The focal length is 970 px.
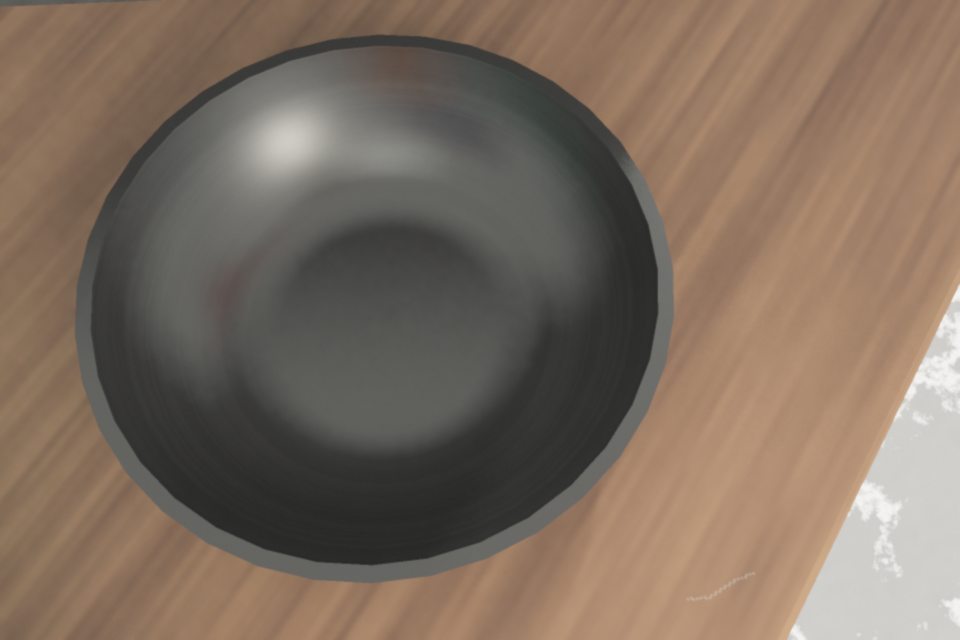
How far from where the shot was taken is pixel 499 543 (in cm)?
16.9

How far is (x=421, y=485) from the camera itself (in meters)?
0.19

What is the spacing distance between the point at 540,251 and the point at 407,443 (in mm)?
51

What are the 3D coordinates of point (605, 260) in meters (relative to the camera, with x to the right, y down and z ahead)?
(0.026, -0.012, 0.203)

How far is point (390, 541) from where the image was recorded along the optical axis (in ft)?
0.58

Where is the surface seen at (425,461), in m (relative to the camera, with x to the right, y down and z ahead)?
(-0.011, 0.029, 0.199)

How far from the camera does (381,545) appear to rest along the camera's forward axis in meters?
0.18

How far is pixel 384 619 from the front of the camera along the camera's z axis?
0.19 metres

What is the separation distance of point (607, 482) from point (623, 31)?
0.380ft

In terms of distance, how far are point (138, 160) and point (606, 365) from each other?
104mm

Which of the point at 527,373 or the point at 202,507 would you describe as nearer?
the point at 202,507

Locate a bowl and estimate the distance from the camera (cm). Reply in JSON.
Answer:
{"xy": [374, 308], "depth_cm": 21.3}

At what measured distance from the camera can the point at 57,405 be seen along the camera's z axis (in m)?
0.21

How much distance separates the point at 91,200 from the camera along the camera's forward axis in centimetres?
22.8

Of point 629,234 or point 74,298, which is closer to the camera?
point 629,234

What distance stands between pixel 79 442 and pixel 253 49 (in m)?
0.10

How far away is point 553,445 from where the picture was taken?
18.9cm

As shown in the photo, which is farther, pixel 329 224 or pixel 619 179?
pixel 329 224
